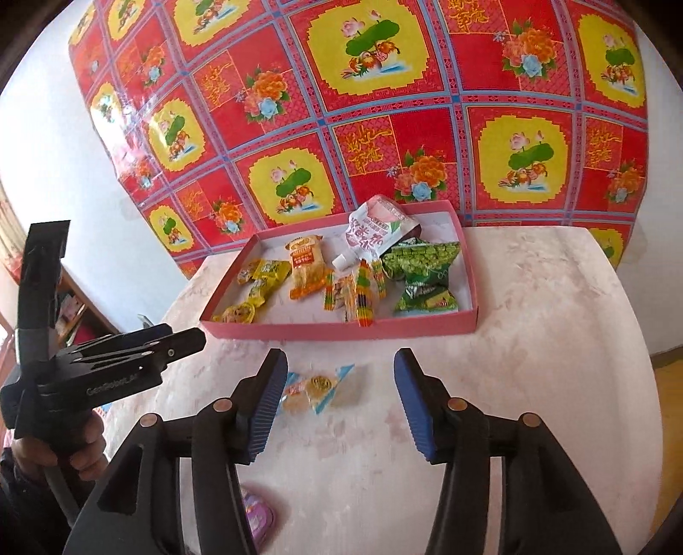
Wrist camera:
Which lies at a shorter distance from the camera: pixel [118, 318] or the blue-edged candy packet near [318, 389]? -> the blue-edged candy packet near [318, 389]
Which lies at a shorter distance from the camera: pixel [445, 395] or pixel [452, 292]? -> pixel [445, 395]
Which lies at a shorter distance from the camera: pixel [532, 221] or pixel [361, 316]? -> pixel [361, 316]
